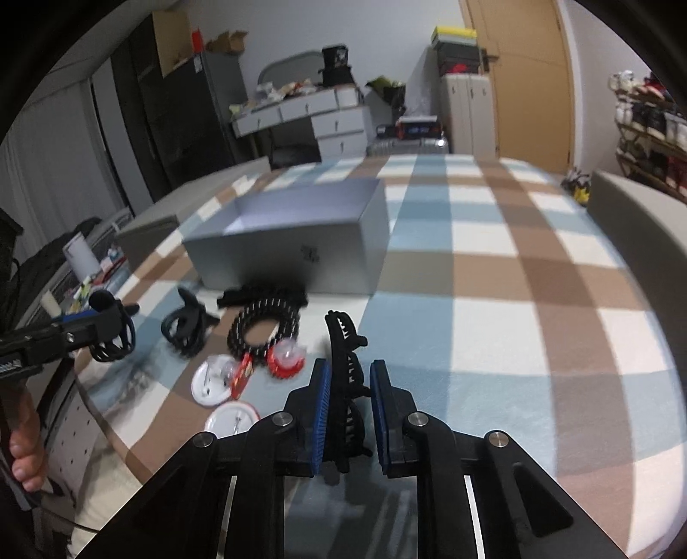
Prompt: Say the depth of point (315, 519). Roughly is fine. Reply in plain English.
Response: I'd say 0.09m.

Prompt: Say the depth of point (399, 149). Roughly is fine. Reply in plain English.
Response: I'd say 1.28m.

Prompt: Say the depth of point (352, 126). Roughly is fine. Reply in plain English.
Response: I'd say 1.45m.

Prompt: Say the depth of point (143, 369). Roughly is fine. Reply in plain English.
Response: I'd say 0.18m.

